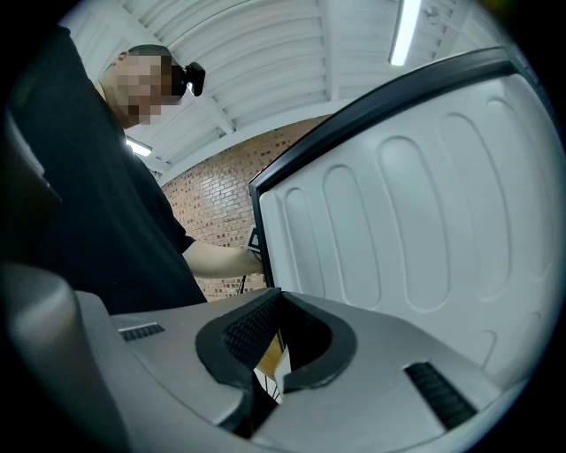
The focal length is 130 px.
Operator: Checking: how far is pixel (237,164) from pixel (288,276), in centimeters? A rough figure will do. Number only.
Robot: 194
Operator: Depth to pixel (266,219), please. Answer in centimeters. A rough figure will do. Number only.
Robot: 18
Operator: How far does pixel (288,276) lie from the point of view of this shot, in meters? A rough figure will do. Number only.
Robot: 0.17
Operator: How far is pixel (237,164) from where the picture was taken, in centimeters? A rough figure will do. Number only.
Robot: 174
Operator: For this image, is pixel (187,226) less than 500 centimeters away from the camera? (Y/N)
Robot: Y.
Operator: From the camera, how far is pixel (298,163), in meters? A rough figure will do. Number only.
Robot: 0.15
